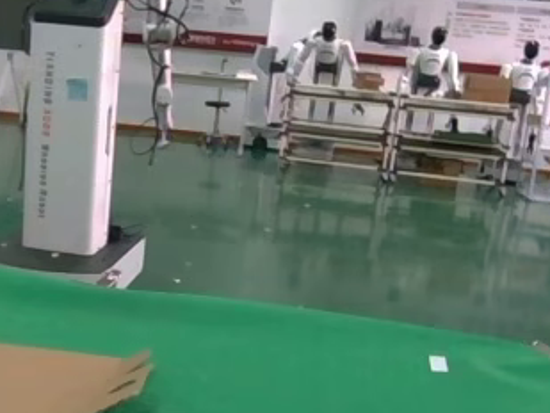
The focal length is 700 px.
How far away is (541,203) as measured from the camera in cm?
591.5

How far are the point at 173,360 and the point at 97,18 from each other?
2.009 meters

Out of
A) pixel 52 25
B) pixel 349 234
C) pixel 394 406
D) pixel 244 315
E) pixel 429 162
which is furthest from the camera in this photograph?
pixel 429 162

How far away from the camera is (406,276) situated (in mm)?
3781

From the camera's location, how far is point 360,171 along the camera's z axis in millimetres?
6341

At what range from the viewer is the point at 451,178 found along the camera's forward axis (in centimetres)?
625.1

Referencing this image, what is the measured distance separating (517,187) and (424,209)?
4.490 feet

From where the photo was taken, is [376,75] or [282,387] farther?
[376,75]

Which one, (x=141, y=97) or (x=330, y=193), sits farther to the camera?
(x=141, y=97)

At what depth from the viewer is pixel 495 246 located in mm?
4525

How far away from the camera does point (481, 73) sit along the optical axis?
6655 millimetres

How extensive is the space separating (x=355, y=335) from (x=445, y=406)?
0.152 meters

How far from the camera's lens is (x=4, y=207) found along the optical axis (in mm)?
4180

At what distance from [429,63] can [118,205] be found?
10.214ft

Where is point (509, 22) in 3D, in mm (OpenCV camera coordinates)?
(2089, -1649, 6698)

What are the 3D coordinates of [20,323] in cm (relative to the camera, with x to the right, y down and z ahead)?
(-26.2, 12.0, 68.9)

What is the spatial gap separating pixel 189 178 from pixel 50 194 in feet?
9.498

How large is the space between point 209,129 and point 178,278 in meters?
3.743

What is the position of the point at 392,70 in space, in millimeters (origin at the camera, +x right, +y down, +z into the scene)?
(1068, -1256, 6762)

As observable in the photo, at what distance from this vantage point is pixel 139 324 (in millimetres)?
722

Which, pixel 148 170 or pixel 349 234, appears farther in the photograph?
pixel 148 170

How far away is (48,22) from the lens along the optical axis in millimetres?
2411

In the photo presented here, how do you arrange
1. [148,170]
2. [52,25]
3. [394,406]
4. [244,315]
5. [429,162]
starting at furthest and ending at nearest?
[429,162], [148,170], [52,25], [244,315], [394,406]
